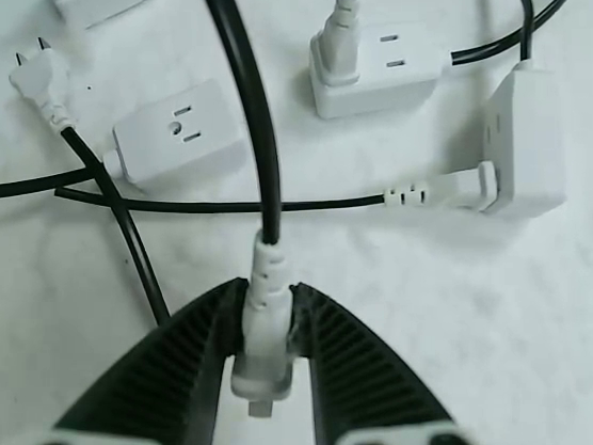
Of the white two-prong plug at x=263, y=318 and the loose plug at x=36, y=78, the one in front from the camera's view is the white two-prong plug.
From the white two-prong plug at x=263, y=318 to point x=241, y=444 it is 7 cm.
Comparing point x=241, y=444 and point x=320, y=8, the more distant object is point x=320, y=8.
Seen from the camera, of point x=10, y=48 and the single white socket at x=170, y=126 the further one is point x=10, y=48.
In camera coordinates, point x=141, y=133 has a depth of 18 cm.
